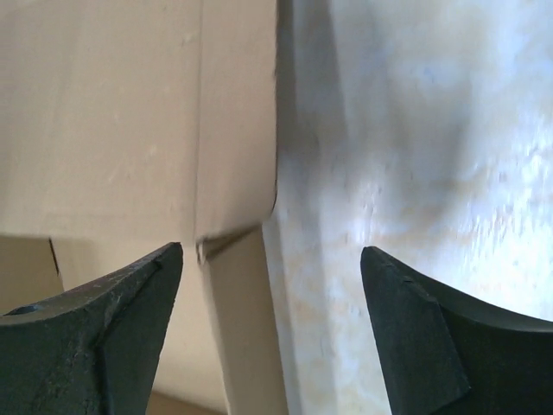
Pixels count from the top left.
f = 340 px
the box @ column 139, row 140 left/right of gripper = Left
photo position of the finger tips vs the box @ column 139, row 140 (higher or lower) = Lower
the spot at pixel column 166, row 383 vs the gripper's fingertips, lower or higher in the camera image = Lower
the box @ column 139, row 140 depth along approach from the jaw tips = 79 mm
